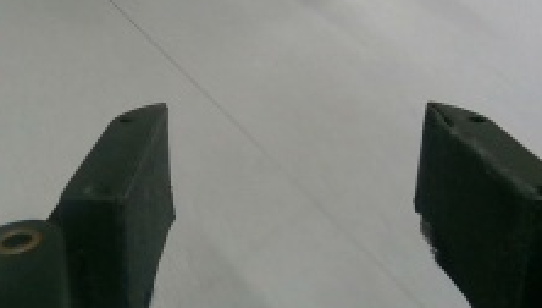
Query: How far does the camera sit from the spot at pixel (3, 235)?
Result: 6.8cm
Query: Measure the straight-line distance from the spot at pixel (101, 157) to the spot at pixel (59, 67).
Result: 14.6cm
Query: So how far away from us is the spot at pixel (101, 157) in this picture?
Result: 8.0cm
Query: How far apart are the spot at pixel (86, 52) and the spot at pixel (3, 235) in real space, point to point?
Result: 16.2cm
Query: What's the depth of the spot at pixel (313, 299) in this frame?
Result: 16.6cm
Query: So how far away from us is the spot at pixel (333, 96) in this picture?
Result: 21.6cm
